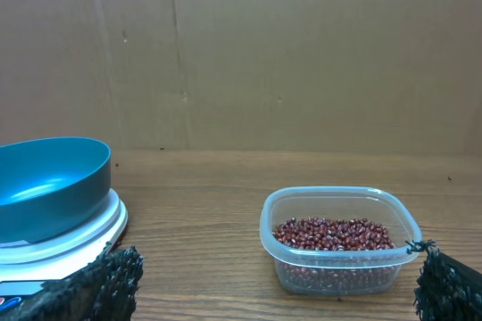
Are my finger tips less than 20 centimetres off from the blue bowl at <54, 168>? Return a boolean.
False
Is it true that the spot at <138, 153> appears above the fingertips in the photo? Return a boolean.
True.
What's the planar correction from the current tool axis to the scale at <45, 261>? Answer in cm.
Left 24.9 centimetres, down 15.1 centimetres.
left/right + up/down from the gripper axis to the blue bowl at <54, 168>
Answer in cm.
Left 31.6 centimetres, down 10.6 centimetres.
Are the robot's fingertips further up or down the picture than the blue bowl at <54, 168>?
Down.
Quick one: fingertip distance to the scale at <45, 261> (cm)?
33.0 centimetres.
